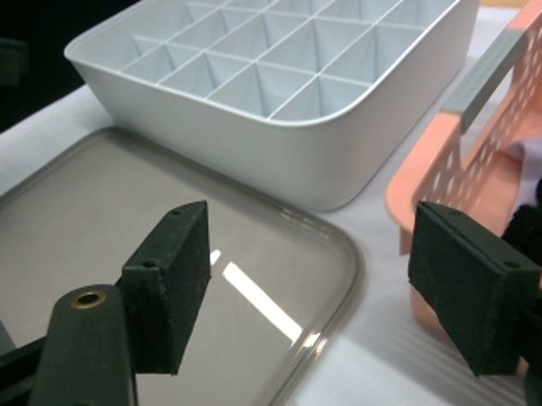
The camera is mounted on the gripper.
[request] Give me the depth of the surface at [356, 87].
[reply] about 24.1 cm
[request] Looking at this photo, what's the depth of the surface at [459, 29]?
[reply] about 26.3 cm
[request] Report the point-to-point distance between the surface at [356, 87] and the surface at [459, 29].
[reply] about 9.8 cm
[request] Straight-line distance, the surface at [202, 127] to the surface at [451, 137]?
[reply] about 15.7 cm
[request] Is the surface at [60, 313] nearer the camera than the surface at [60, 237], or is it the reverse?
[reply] the surface at [60, 313]
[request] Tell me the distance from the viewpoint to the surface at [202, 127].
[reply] about 24.8 cm
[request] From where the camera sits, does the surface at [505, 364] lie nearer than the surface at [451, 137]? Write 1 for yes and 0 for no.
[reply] 1
